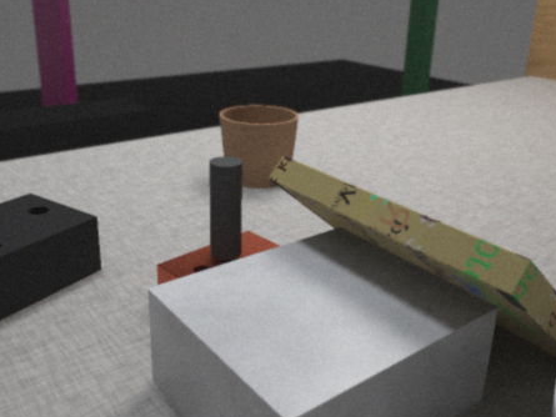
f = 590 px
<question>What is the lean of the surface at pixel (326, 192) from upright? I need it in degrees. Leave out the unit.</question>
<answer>40</answer>
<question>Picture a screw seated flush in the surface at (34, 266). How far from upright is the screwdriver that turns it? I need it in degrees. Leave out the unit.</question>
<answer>90</answer>
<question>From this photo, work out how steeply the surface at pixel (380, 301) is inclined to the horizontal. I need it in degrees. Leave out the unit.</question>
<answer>0</answer>
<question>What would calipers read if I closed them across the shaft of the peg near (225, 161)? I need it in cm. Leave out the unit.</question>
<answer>1.7</answer>
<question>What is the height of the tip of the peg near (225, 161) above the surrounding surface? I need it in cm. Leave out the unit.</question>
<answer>5.2</answer>
